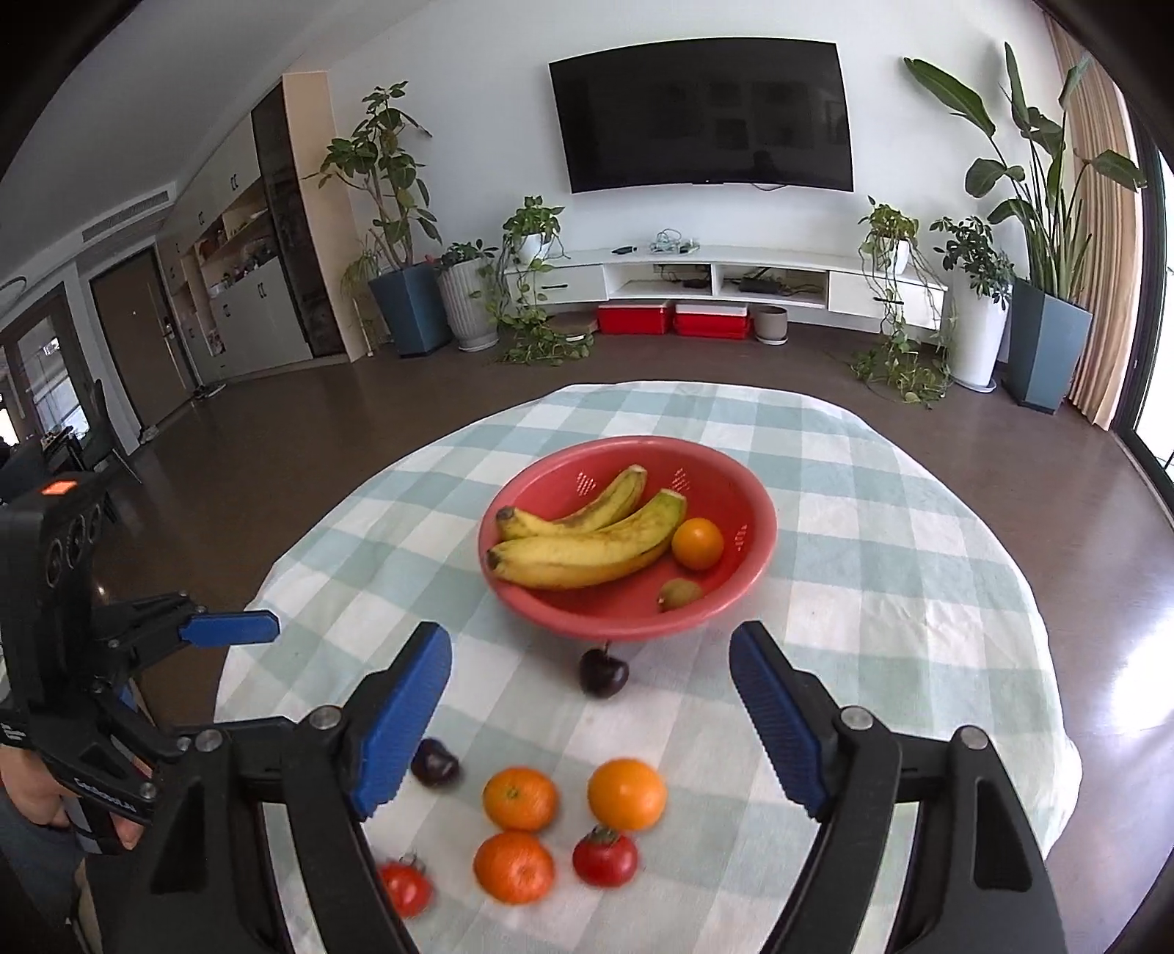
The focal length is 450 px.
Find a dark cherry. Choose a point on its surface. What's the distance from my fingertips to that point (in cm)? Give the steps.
Where the fingertips would meet: pixel (592, 633), depth ≈ 12.9 cm
Dark cherry: pixel (604, 672), depth ≈ 24.2 cm
Forward = object depth − fingertip depth = 24.2 − 12.9 = 11.3 cm
Right of the fingertips ≈ 0.7 cm
Down from the fingertips ≈ 5.6 cm
Distance = √(forward² + right² + down²) = √(11.3² + 0.7² + 5.6²) = 12.6 cm
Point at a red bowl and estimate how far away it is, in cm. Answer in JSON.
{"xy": [764, 529], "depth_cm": 26.5}
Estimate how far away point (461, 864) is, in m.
0.177
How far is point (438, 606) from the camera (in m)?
0.324
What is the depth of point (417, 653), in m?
0.091
